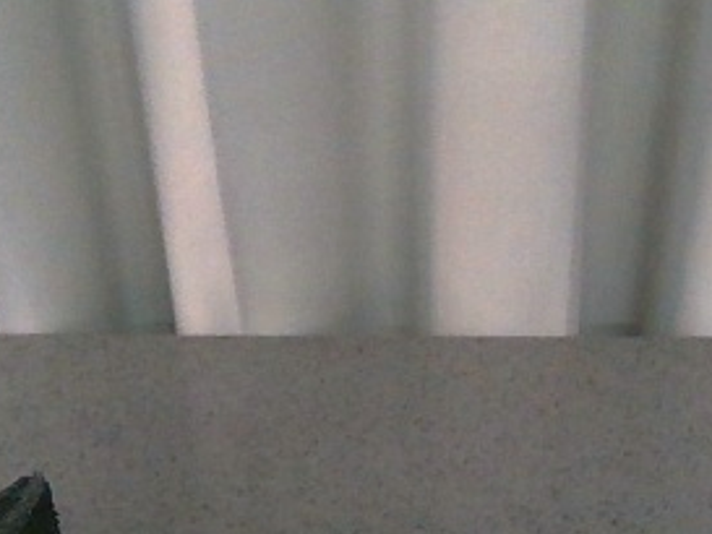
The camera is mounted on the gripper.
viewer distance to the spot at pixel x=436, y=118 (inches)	23.5
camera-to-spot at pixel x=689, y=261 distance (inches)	25.1
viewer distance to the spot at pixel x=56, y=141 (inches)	24.6
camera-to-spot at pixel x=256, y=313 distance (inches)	25.5
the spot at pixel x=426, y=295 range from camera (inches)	26.2
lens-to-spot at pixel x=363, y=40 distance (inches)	23.5
